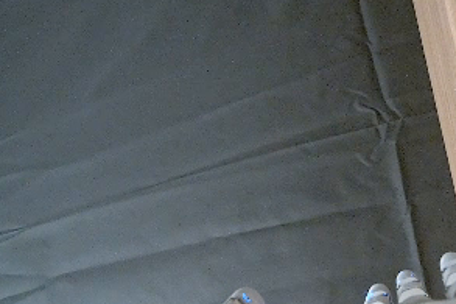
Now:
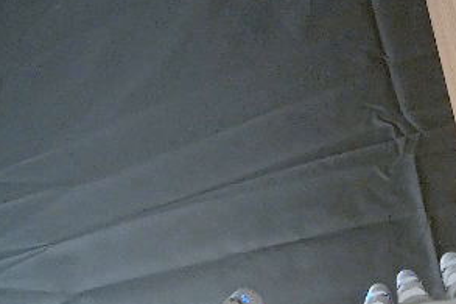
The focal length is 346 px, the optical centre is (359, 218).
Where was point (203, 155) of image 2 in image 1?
[183, 138]
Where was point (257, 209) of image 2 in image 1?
[238, 194]
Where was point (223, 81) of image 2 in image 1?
[204, 64]
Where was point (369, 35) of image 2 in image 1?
[352, 19]
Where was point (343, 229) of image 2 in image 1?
[323, 215]
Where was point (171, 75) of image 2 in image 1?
[151, 56]
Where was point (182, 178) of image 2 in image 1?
[162, 161]
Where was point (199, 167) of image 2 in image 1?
[179, 151]
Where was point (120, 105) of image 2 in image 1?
[97, 86]
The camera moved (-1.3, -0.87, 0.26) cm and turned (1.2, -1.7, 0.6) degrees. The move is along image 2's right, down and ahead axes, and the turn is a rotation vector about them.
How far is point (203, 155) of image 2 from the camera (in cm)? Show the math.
In image 1: (183, 138)
Lens distortion: small, but non-square pixels can throw off triangulation
Depth by eye ≈ 54.8 cm
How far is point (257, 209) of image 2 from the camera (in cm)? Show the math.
In image 1: (238, 194)
Lens distortion: small
Without the rotation = (238, 194) rotated by (-1.2, 1.7, -0.6) degrees = (249, 203)
Parallax in x = 249 - 257 = -8 px, too small to triangulate
Depth by eye ≈ 51.9 cm
